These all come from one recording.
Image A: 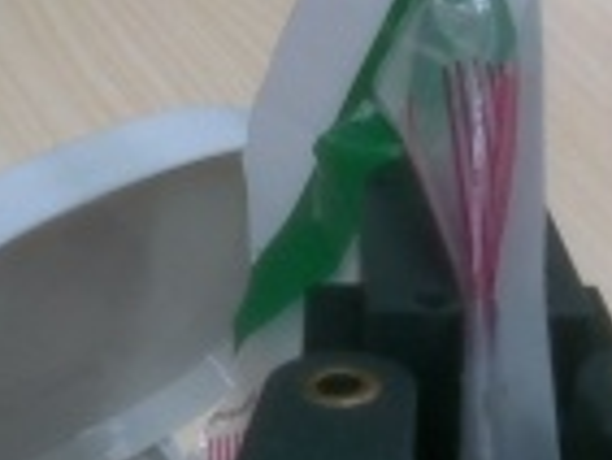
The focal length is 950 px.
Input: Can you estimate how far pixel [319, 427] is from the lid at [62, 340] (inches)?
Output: 3.8 inches.
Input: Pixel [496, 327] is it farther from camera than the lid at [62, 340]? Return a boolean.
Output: False
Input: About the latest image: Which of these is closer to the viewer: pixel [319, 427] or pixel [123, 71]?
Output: Pixel [319, 427].
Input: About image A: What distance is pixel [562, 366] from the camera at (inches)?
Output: 3.0 inches.
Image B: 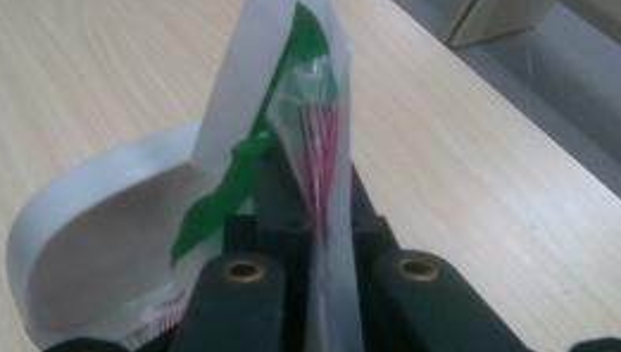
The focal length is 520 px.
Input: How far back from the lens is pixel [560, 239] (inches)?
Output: 16.8 inches.
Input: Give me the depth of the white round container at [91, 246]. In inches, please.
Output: 4.8 inches.
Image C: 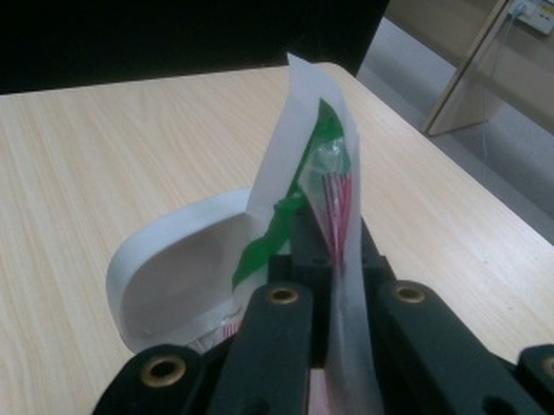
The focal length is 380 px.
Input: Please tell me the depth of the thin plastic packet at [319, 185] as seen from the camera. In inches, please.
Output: 3.7 inches.
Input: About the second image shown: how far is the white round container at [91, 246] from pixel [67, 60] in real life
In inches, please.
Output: 11.7 inches.
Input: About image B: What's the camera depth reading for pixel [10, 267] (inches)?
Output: 4.4 inches.
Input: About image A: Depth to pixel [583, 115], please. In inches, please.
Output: 17.7 inches.
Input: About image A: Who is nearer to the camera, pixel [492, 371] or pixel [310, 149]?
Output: Pixel [492, 371].
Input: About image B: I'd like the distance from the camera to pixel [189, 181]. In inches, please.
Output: 4.4 inches.
